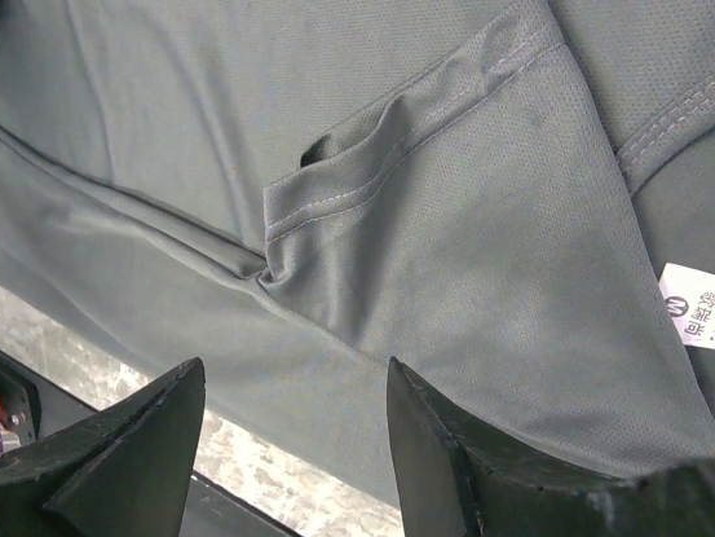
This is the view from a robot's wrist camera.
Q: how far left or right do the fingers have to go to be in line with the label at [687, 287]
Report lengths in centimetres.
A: 12.2 centimetres right
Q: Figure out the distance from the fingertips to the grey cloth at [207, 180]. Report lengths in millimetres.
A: 148 millimetres
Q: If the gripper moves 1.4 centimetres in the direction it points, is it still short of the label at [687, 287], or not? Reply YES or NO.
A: YES
